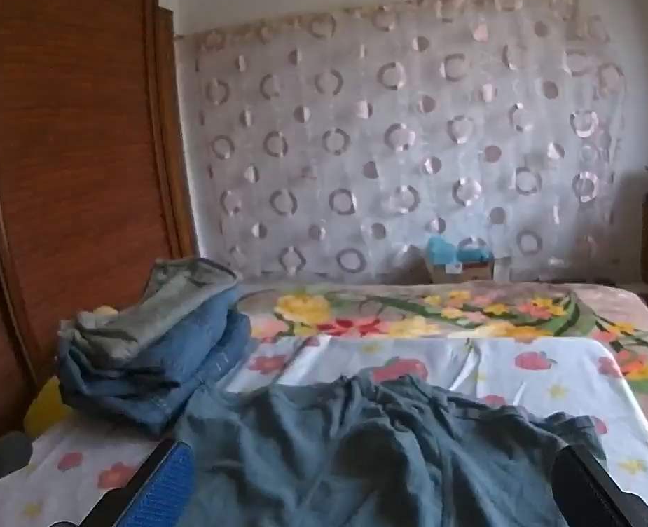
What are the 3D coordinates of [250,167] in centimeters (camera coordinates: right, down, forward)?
(-40.5, -52.5, 230.1)

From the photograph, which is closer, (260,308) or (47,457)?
(47,457)

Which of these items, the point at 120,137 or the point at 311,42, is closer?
the point at 120,137

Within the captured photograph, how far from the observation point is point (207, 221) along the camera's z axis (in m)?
2.45

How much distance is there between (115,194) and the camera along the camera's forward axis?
1180 mm

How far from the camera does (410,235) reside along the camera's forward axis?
2.19 meters

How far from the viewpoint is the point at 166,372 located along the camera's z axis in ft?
1.38

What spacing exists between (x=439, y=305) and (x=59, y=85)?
1347 mm

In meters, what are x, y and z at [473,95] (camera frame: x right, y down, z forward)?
(0.699, -0.839, 1.910)

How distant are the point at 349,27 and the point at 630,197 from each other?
1.67 meters

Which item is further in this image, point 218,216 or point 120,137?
point 218,216

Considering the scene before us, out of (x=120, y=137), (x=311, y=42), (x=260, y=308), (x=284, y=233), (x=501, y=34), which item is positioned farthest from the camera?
(x=284, y=233)

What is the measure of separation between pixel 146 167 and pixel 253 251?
3.793 ft

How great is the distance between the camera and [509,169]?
195.2 centimetres

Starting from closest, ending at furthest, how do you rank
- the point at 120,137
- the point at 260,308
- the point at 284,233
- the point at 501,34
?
the point at 120,137
the point at 260,308
the point at 501,34
the point at 284,233

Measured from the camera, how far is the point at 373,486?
30.0 centimetres

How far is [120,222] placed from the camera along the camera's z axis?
3.929 feet

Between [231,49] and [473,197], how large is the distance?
1530 mm

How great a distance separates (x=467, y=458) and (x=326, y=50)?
2135 mm

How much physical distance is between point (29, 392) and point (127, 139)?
789 millimetres

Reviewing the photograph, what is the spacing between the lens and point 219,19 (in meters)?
2.14

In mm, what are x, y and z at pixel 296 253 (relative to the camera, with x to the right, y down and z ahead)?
(-150, -57, 2368)

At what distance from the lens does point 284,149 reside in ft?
7.31
